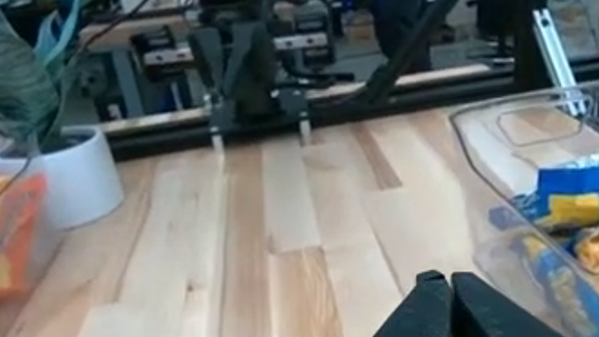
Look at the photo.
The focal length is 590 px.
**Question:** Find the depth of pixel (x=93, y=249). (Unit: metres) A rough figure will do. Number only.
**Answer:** 0.55

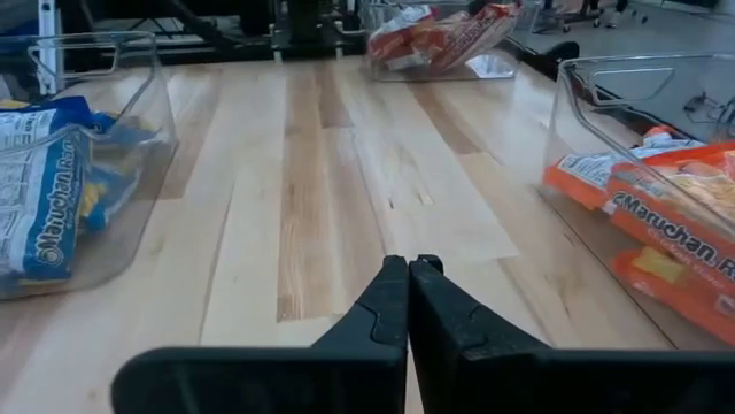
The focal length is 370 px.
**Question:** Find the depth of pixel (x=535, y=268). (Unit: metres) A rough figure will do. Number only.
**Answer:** 0.27

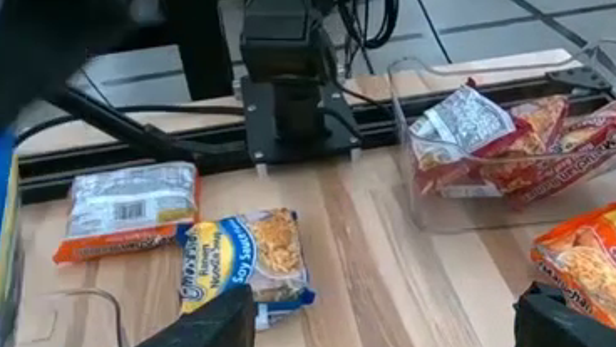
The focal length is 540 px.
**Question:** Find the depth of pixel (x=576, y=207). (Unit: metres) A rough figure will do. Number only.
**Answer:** 0.50

